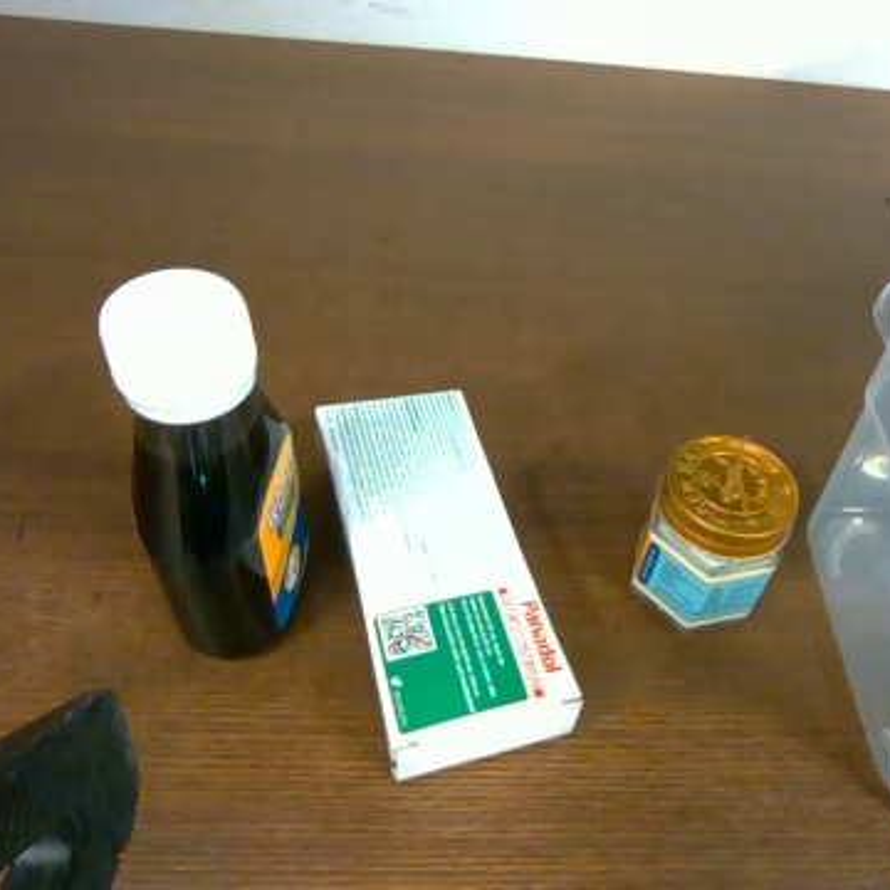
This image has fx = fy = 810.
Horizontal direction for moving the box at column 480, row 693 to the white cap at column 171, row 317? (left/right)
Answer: left
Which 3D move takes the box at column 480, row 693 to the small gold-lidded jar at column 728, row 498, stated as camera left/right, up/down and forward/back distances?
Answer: right by 0.069 meters; up by 0.049 meters; forward by 0.023 meters
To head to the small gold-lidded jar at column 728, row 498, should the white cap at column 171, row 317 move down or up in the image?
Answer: down
